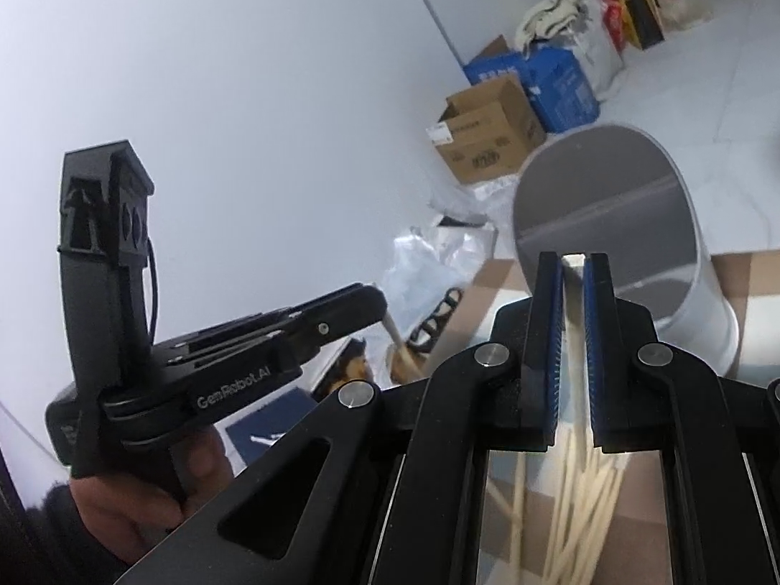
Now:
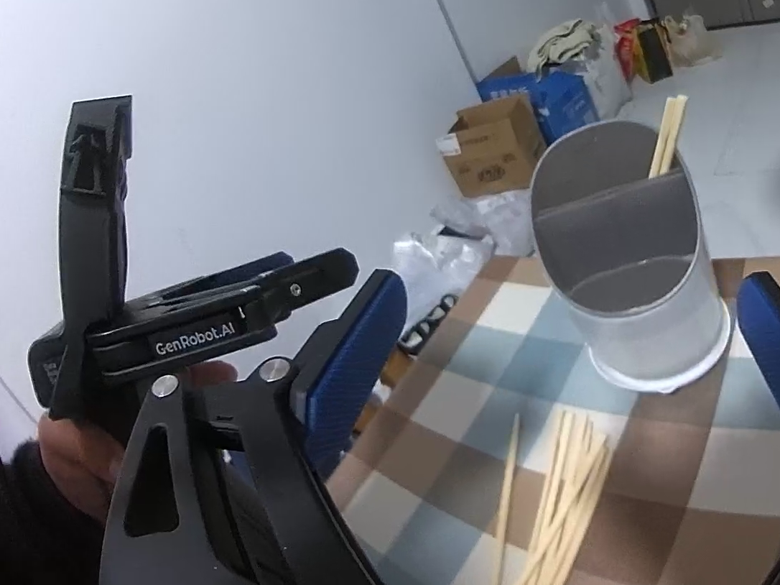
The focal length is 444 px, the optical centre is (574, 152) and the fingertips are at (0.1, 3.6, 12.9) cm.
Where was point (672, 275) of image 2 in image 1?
[673, 298]
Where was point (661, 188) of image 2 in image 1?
[654, 201]
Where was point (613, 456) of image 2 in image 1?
[622, 480]
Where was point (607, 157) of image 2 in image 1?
[593, 165]
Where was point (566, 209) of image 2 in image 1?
[551, 228]
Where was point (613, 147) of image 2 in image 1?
[599, 154]
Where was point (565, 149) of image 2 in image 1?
[547, 160]
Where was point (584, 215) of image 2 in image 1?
[572, 233]
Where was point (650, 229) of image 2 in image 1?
[646, 241]
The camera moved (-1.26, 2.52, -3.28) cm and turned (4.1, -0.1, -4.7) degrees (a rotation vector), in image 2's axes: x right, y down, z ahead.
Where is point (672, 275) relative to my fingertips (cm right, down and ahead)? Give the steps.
Match in image 1: (673, 298)
Lens distortion: small
Corrected for the turn = (673, 298) rotated by (-4.1, 0.1, 4.7) degrees = (663, 342)
Disparity in y = 342 - 275 = 67 px
Pixels from centre = 342 - 152 = 190 px
Depth = (focal length · move down - pixels from centre · move ahead) / disparity = (444 · 2.52 - 190 · (-3.28)) / 67 = (1118.88 - (-623.2)) / 67 = 1742.08 / 67 = 26.0 cm
Right of the camera ≈ 6.0 cm
Down from the camera ≈ 7.6 cm
From the fingertips = (right, down, depth) - fingertips = (6.0, 7.6, 26.0) - (0.1, 3.6, 12.9) = (5.9, 4.0, 13.1) cm
If I closed now, would that point be between the fingertips? no
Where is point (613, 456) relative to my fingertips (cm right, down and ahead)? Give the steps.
Match in image 1: (622, 480)
Lens distortion: too large to triangulate
Depth ≈ 25.6 cm
Right of the camera ≈ 2.7 cm
Down from the camera ≈ 21.2 cm
From the fingertips = (right, down, depth) - fingertips = (2.7, 21.2, 25.6) - (0.1, 3.6, 12.9) = (2.6, 17.6, 12.7) cm
If I closed now, would that point be between the fingertips? no
